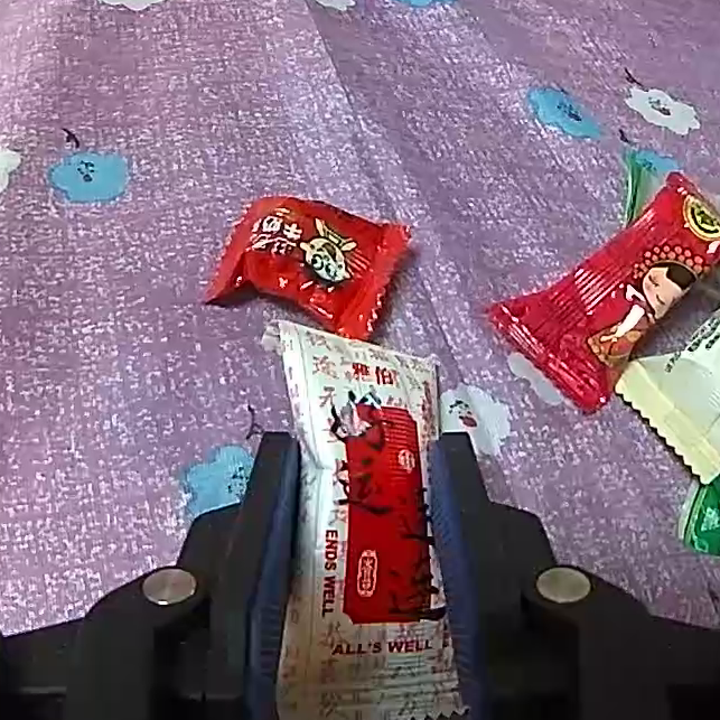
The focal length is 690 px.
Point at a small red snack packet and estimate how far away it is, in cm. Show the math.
Position in the image: (324, 260)
Opposite edges: (228, 242), (388, 284)
Span in pixels = sqrt((388 - 228)**2 + (284 - 242)**2) = 165 px
True span ~ 3.6 cm
Depth = focal length * true span / span in pixels = 690 * 3.6 / 165 = 15.1 cm
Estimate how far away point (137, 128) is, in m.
0.176
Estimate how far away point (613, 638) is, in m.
0.068
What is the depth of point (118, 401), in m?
0.131
